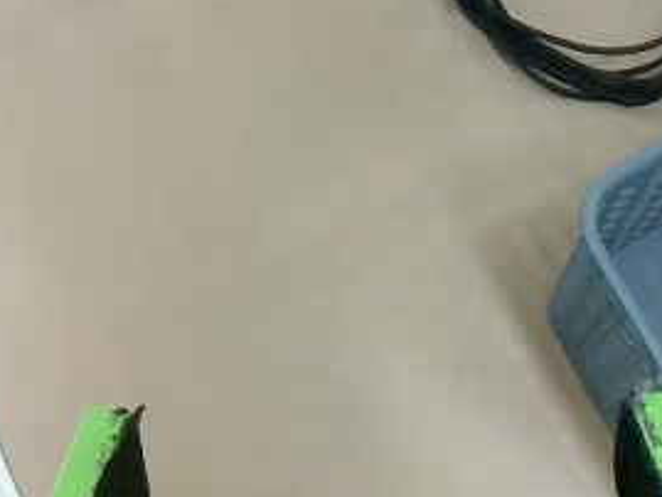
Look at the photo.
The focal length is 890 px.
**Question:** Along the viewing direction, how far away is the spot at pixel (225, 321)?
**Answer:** Roughly 440 millimeters from the viewpoint.

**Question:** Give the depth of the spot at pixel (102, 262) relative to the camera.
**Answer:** I'd say 450 millimeters.

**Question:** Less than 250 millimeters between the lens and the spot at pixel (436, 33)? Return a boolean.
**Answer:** False

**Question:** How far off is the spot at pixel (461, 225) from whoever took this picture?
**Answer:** Roughly 450 millimeters.

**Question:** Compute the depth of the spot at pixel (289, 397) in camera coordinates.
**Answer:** The camera is 428 millimeters from the spot at pixel (289, 397).

